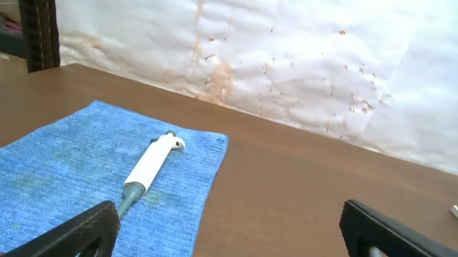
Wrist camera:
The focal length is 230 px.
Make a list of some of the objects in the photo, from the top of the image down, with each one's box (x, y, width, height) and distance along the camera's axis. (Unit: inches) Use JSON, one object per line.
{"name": "white paper sheet", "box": [57, 0, 401, 172], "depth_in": 21.5}
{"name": "blue towel", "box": [0, 101, 228, 155], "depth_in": 12.4}
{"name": "white and grey tool", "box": [118, 131, 67, 87], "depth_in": 12.0}

